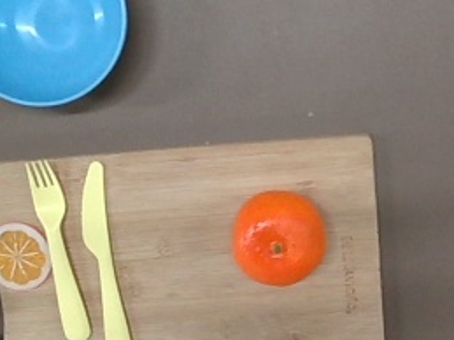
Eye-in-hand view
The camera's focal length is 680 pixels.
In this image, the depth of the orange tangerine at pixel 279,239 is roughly 51.3 cm.
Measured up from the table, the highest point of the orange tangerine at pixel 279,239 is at 6.9 cm.
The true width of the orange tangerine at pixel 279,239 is 7.0 cm.
